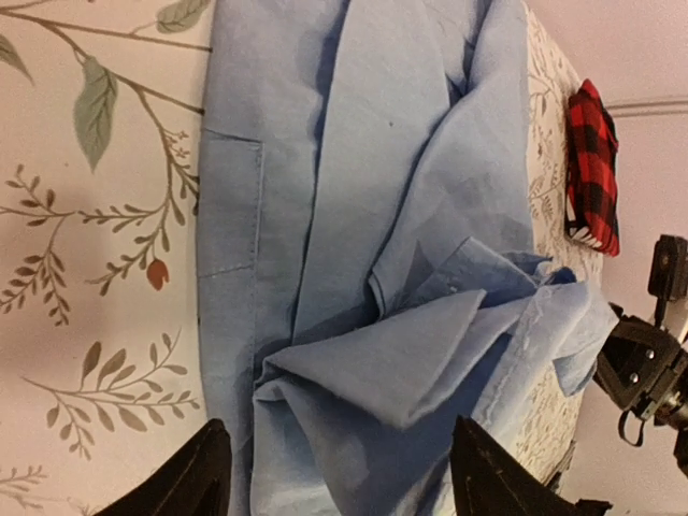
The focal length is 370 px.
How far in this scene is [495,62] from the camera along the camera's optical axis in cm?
20.6

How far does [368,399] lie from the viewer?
0.113 meters

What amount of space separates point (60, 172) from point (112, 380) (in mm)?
73

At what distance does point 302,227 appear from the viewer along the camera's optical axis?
0.142 m

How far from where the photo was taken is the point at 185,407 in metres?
0.125

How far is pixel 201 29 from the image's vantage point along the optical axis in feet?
0.388

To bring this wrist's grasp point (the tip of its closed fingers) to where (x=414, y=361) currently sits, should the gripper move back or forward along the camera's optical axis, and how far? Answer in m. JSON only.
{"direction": "forward", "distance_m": 0.026}

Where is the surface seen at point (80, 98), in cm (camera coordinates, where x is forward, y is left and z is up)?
(9.4, 8.7, 5.2)

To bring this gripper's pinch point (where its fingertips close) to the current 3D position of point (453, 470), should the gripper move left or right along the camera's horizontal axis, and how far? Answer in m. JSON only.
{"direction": "right", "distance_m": 0.032}

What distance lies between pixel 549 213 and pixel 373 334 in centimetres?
31.4

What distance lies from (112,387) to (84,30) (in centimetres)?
12.7

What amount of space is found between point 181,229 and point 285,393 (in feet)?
0.233

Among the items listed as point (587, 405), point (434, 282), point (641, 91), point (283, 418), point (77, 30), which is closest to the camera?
point (77, 30)

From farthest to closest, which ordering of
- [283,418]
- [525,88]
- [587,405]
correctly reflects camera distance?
[587,405] → [525,88] → [283,418]

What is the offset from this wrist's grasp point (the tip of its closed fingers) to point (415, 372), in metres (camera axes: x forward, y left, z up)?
(0.023, -0.025, 0.012)

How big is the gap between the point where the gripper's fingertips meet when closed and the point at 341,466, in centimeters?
2.7

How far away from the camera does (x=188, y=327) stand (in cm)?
12.6

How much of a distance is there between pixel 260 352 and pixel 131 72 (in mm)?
115

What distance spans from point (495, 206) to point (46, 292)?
25.0 centimetres

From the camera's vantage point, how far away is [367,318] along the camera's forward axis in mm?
165

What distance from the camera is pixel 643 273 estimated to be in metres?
0.549

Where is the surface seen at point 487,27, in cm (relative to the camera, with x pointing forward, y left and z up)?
(21.1, -10.3, 15.9)

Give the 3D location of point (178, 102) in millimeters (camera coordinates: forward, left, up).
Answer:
(117, 59, 55)

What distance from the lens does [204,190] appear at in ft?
0.409

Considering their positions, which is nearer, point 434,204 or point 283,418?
point 283,418

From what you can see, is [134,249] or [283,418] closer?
[134,249]
